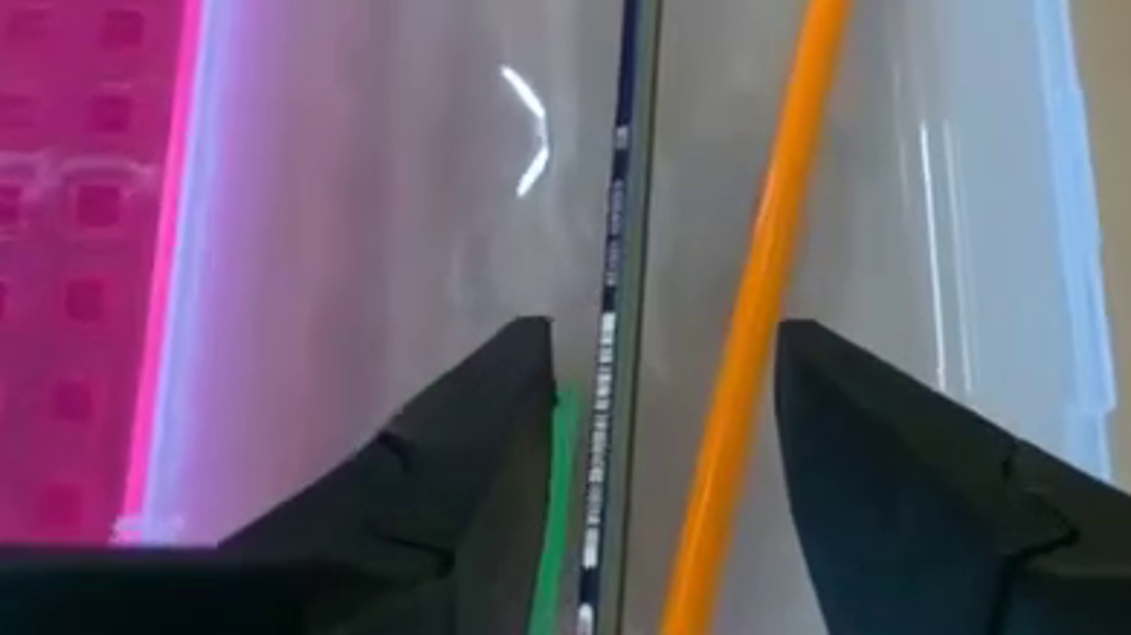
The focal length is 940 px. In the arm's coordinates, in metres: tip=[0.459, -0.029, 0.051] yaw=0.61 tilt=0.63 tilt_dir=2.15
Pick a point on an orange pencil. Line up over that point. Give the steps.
Orange pencil: pixel (709, 543)
Going straight down, the gripper lands at: (647, 403)
Offset right in the image ≈ 0.009 m
Offset up in the image ≈ -0.024 m
Image right, in the arm's axes = (cos(yaw), sin(yaw)) = (cos(0.61), sin(0.61)) = (0.820, 0.573)
Image up, in the arm's axes = (-sin(yaw), cos(yaw)) = (-0.573, 0.820)
Move = offset right * image right + offset up * image up = 0.009 * (0.820, 0.573) + (-0.024) * (-0.573, 0.820) = (0.021, -0.015) m
Target = tip + move = (0.459, -0.029) + (0.021, -0.015) = (0.480, -0.044) m
Length of the move = sqrt(0.021^2 + (-0.015)^2) = 0.026 m
Already lined up (within 0.02 m)? 0.026 >= 0.02, so no
